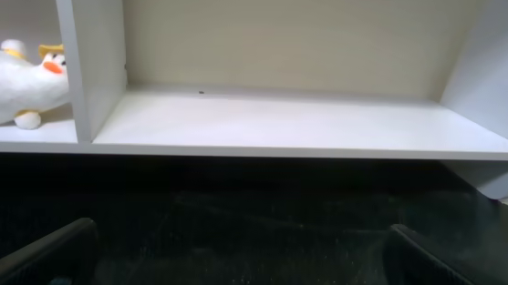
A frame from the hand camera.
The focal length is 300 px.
Q1. If the gripper swept sideways toward the white duck, which of its sides, left or right, would the gripper reach last, as seen from the camera?
A1. left

Q2. Does dragging the white duck leftward take it away from the middle of the image?
A2. yes

